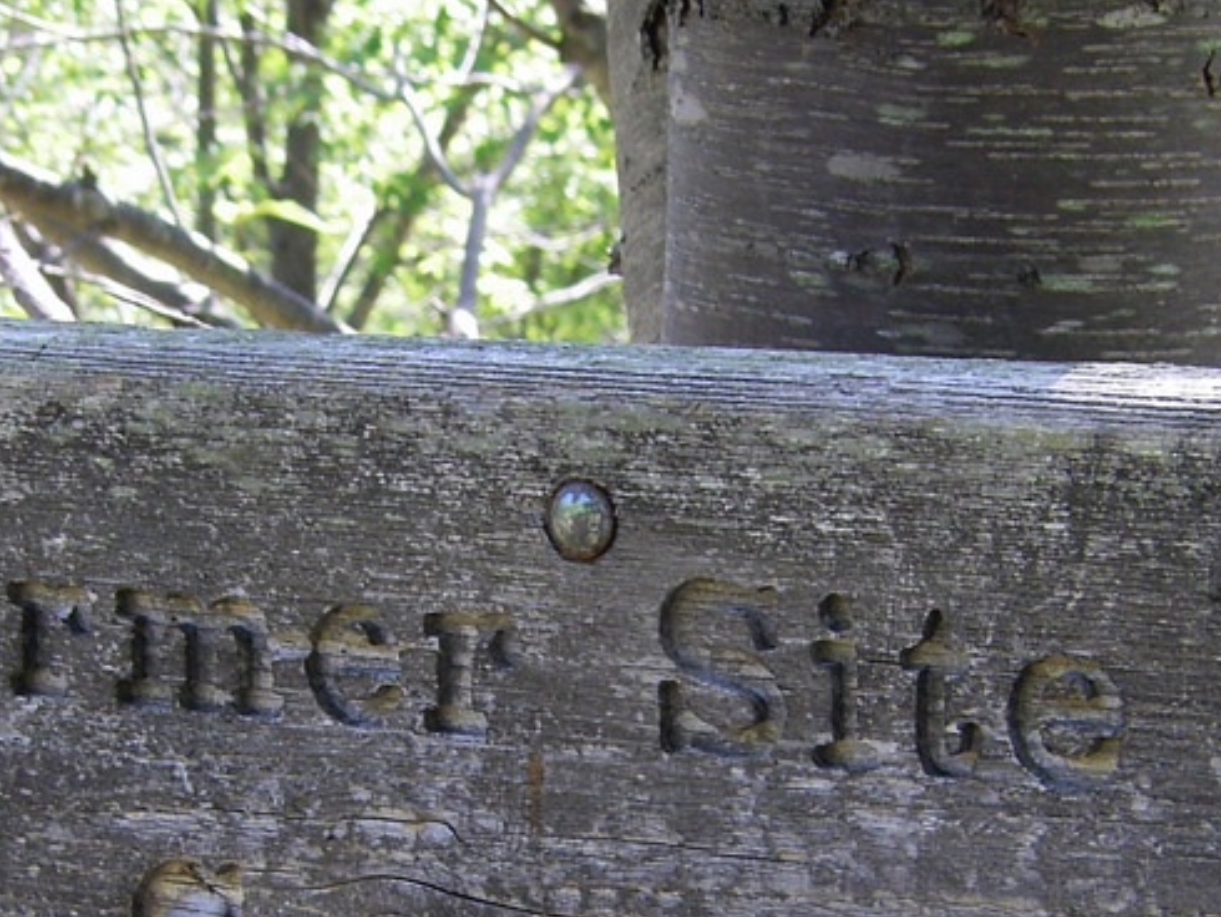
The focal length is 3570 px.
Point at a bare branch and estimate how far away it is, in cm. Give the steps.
Position in the image: (489, 195)
Edges: (452, 330), (566, 71)
Span in pixels = √((566 − 452)² + (330 − 71)²) = 283 px
Physical span ≈ 10.5 cm
Depth = focal length × physical span ÷ span in pixels = 3570 × 10.5 ÷ 283 = 132.5 cm
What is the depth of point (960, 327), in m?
0.748
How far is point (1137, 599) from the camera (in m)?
0.631
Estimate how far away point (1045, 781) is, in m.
0.639
